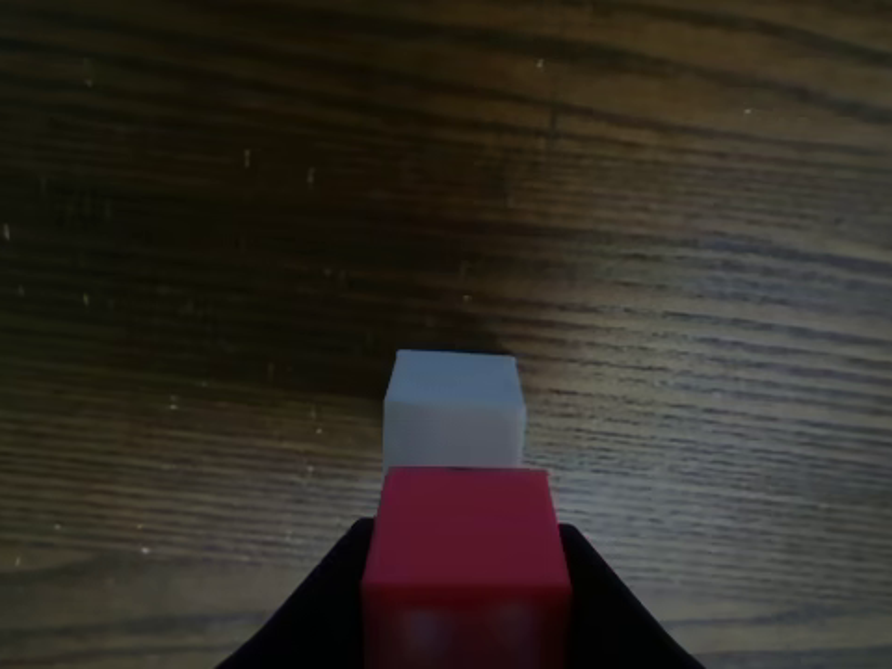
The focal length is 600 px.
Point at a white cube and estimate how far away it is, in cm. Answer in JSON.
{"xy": [458, 409], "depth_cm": 11.1}
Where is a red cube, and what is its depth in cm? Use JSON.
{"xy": [467, 545], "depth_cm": 8.1}
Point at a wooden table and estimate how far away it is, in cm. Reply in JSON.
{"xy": [803, 222], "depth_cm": 12.4}
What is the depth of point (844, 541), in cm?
14.8
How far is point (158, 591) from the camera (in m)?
0.152
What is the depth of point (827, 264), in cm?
12.7
